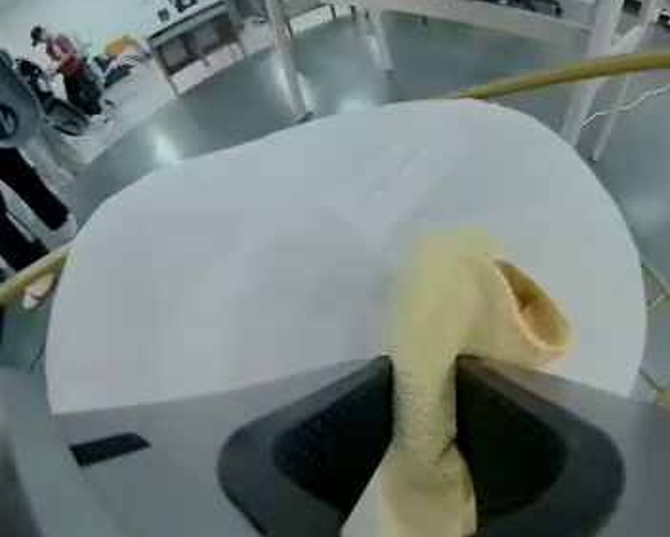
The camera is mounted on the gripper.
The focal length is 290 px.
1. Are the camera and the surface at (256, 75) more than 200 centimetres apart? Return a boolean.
False
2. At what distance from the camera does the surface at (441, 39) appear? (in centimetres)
116.2 centimetres.
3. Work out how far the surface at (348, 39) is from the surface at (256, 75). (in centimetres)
61.8 centimetres.
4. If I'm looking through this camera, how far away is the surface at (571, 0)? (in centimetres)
123.6 centimetres.
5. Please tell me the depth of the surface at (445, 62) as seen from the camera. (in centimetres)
103.3 centimetres.
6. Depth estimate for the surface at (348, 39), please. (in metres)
1.468 metres.
